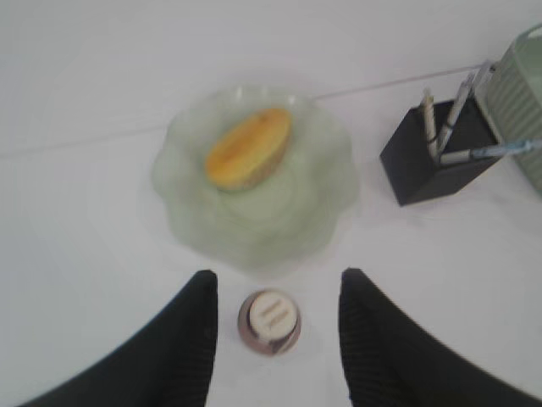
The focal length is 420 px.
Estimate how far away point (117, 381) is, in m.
0.068
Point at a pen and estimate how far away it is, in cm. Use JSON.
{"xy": [445, 135], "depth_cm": 40.0}
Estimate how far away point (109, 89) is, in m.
0.532
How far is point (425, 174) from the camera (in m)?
0.404
